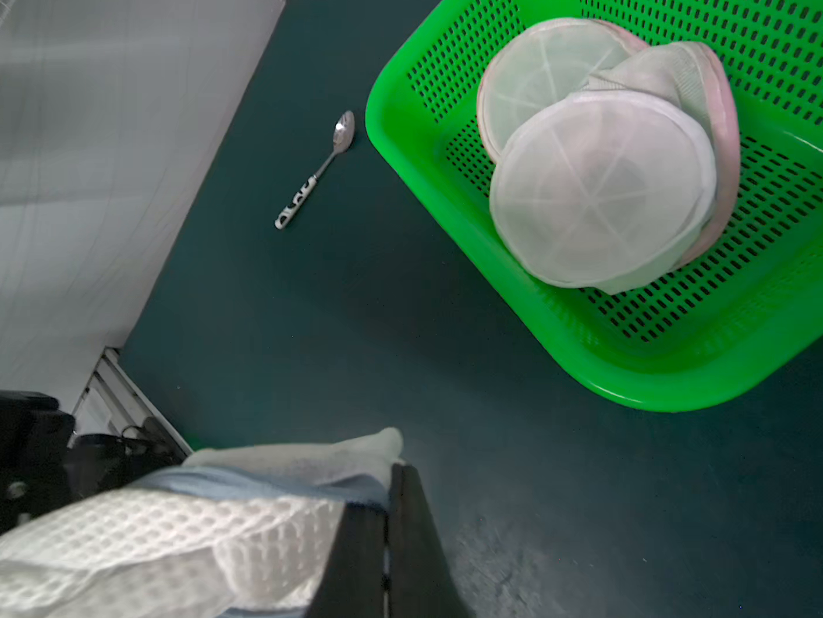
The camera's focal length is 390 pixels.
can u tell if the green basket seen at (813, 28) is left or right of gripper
Pretty sure it's right.
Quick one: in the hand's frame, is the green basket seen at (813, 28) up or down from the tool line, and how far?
It's 103 millimeters up.
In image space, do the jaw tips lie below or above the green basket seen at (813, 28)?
The jaw tips appear below the green basket seen at (813, 28) in the frame.
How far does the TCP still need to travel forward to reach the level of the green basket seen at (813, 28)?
Estimated 228 millimeters.
